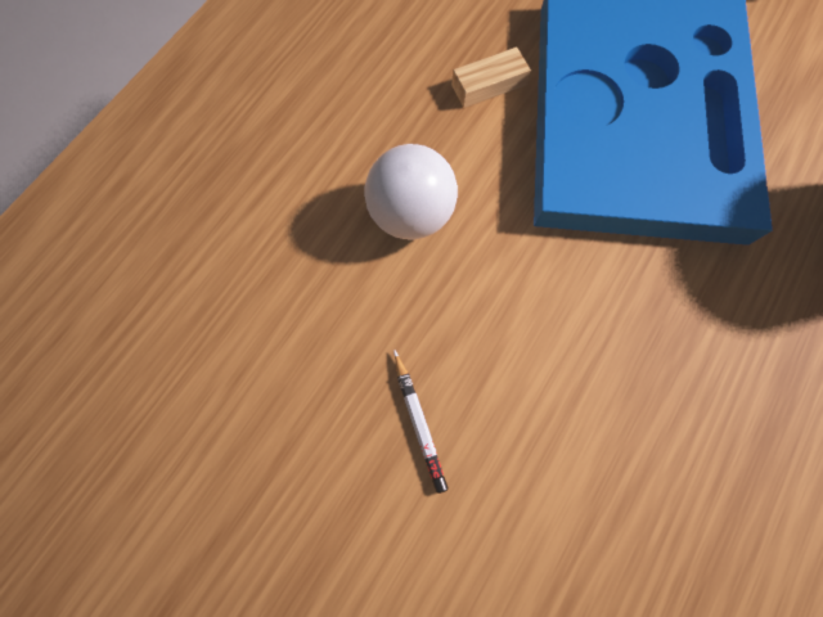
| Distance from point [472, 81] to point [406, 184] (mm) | 119 mm |
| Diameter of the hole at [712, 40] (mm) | 27 mm |
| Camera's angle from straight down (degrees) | 16 deg |
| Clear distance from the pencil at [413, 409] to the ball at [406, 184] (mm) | 69 mm |
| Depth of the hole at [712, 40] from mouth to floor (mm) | 10 mm |
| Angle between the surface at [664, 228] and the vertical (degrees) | 1 deg |
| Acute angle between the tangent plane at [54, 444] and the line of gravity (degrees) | 90 deg |
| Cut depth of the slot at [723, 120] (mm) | 16 mm |
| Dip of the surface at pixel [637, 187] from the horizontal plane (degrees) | 0 deg |
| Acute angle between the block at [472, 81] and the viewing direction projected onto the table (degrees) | 69 deg |
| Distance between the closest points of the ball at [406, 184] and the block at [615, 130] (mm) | 54 mm |
